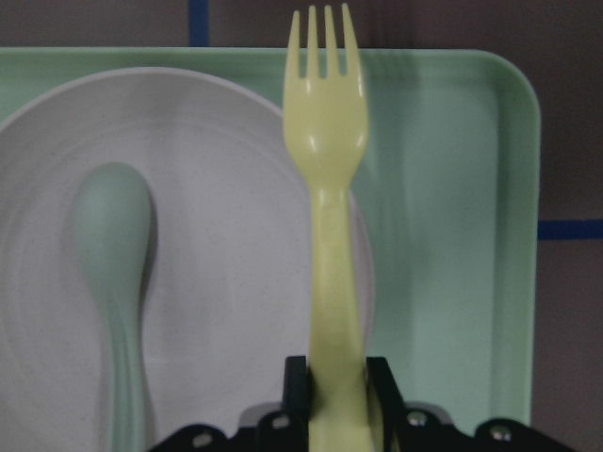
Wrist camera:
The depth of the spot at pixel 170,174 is 21 cm.
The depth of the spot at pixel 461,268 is 22 cm.
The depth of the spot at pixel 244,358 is 21 cm.
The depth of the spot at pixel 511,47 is 21 cm.
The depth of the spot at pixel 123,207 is 20 cm.
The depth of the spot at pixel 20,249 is 21 cm.
